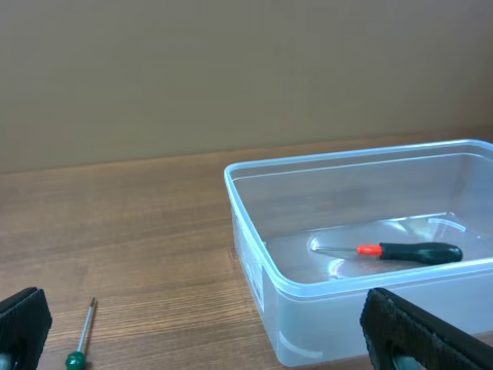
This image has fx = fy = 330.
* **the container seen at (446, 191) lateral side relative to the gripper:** Right.
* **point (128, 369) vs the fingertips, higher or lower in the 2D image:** Lower.
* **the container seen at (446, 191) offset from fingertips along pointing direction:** 28 cm.
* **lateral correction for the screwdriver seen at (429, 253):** Right.
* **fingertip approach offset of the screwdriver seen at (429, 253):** 20 cm.
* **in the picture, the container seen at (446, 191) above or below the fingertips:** Above.
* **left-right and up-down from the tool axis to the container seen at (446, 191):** Right: 28 cm and down: 11 cm.
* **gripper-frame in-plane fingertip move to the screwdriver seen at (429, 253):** Right: 23 cm and down: 14 cm.
